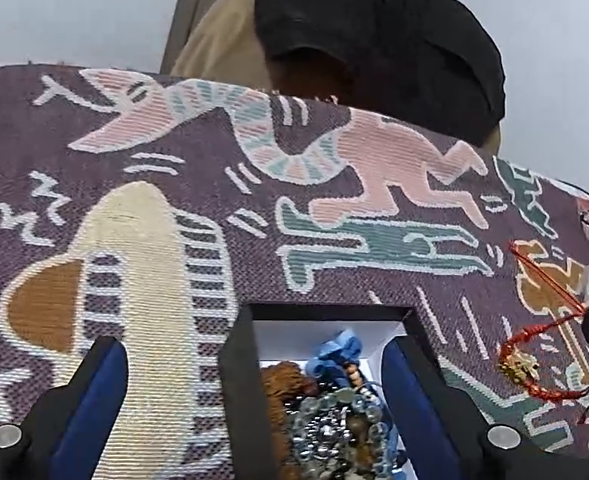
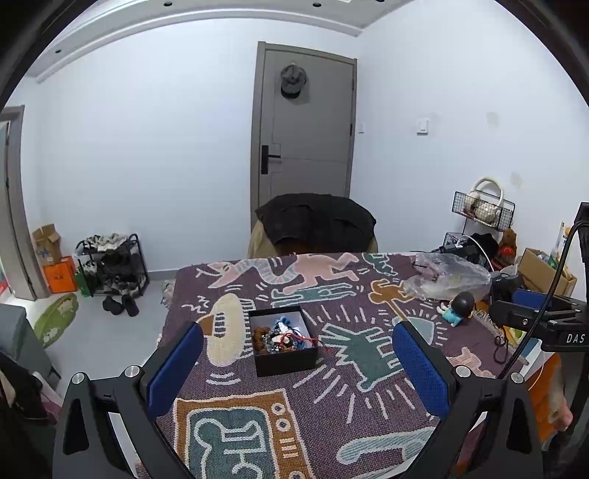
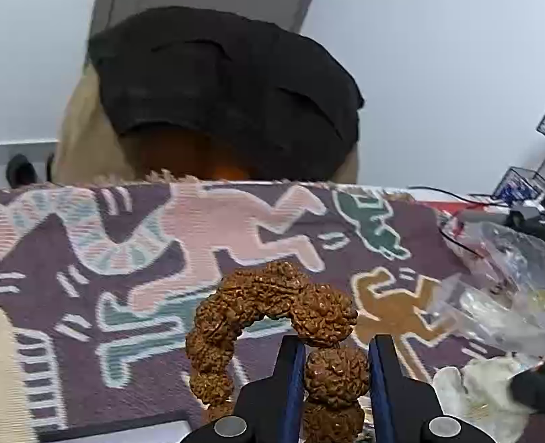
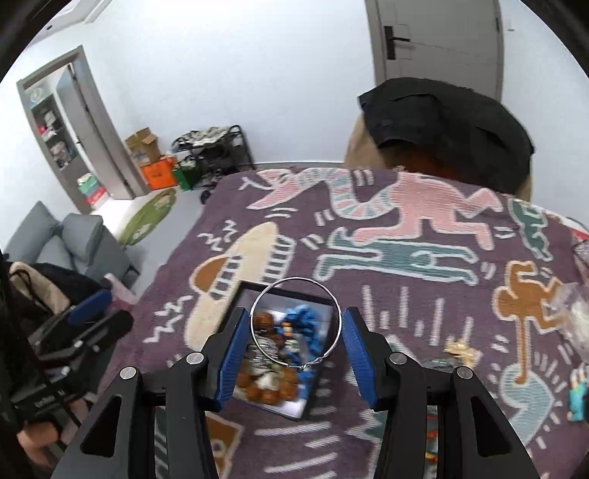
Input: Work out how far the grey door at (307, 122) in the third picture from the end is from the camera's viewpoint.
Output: Roughly 1.61 m from the viewpoint.
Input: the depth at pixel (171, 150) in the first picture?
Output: About 0.37 m from the camera.
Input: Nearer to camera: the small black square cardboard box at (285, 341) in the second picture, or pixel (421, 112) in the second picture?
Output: The small black square cardboard box at (285, 341) in the second picture is closest.
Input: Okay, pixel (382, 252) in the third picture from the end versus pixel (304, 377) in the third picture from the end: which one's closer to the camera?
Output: That's pixel (304, 377) in the third picture from the end.
